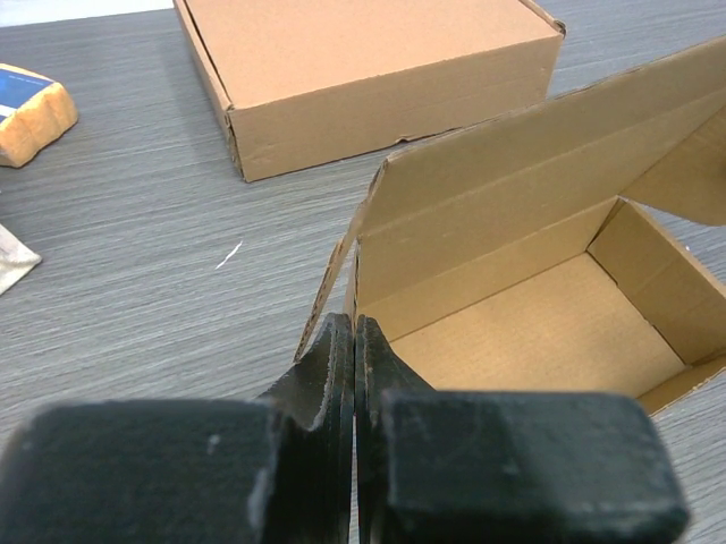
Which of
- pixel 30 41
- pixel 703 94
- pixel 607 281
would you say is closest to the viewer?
pixel 703 94

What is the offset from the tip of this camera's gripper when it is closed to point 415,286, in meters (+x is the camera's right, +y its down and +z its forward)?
(0.027, -0.013, 0.058)

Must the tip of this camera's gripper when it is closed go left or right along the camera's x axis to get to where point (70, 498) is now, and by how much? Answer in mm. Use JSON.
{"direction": "left", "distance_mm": 17}

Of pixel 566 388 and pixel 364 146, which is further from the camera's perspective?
pixel 364 146

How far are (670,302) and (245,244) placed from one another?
0.255 metres

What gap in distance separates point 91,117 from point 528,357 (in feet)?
1.214

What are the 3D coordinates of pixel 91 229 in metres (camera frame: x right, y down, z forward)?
(-0.181, -0.030, 0.292)

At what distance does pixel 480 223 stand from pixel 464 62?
189mm

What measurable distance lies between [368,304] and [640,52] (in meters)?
0.433

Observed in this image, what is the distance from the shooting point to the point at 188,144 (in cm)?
34.0

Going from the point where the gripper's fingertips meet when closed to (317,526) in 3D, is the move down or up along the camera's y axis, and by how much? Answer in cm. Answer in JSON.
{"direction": "down", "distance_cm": 1.7}

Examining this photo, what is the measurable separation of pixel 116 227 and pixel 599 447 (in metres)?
0.322

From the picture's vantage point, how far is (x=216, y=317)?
260 mm

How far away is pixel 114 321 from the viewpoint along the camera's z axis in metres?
0.256

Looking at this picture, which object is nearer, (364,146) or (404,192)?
(404,192)

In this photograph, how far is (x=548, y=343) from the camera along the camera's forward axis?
0.254 meters

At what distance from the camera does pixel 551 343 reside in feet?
0.832

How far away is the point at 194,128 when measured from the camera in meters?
0.351

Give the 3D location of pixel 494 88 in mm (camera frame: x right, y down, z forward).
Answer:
(101, -144, 344)

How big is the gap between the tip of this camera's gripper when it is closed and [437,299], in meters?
0.095

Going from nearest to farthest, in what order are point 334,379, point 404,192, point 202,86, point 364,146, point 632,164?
point 334,379
point 404,192
point 632,164
point 364,146
point 202,86

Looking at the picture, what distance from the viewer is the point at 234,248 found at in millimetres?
288

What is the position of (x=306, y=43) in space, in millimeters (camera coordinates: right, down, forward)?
(-40, -163, 312)

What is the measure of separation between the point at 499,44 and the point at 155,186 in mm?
268

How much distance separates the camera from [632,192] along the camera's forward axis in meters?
0.237

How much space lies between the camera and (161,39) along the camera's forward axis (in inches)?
16.53

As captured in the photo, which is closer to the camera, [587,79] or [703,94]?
[703,94]
